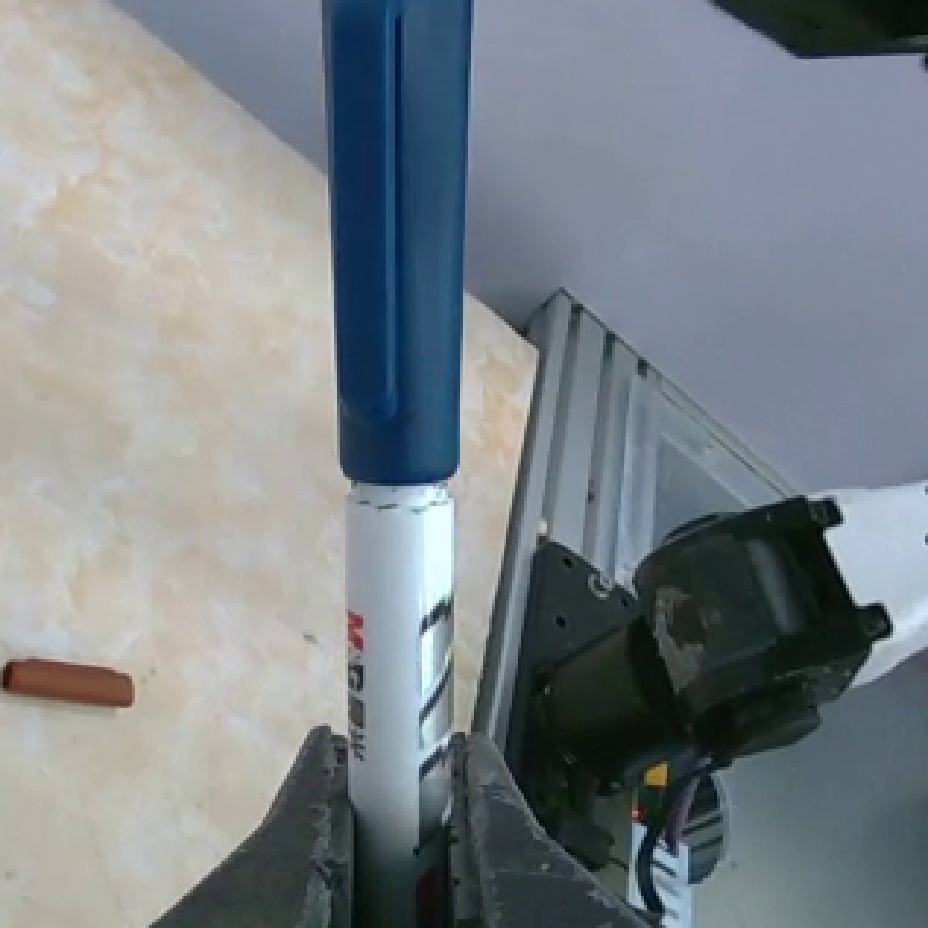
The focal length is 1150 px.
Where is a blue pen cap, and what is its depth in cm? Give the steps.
Position in the image: (399, 30)
Endpoints: (332, 229), (464, 229)
Span in pixels = 464 - 332 = 132 px
True span: about 1.0 cm
Depth = focal length * true span / span in pixels = 1150 * 1.0 / 132 = 8.7 cm
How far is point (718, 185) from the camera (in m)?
0.653
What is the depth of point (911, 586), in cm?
41.0
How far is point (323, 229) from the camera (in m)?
0.594
